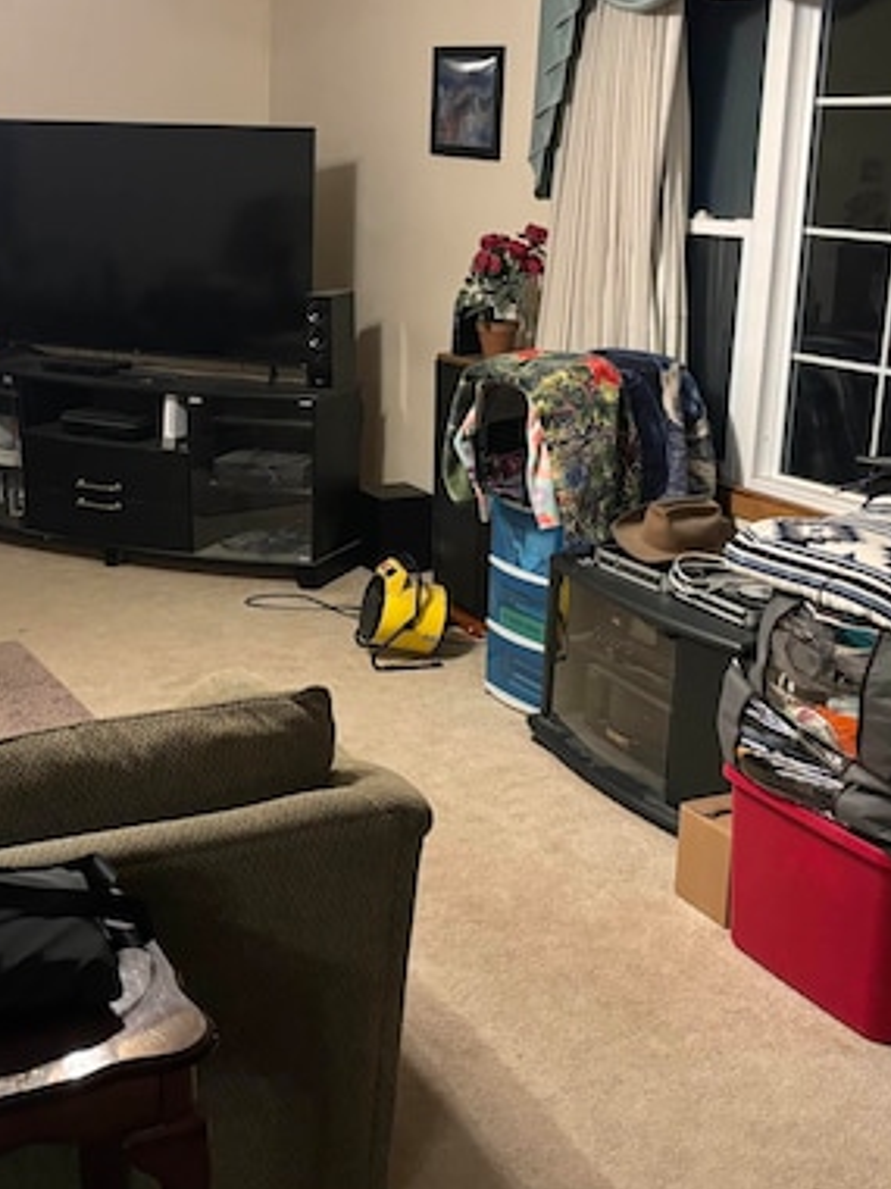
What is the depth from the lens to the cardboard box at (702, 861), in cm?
320.5
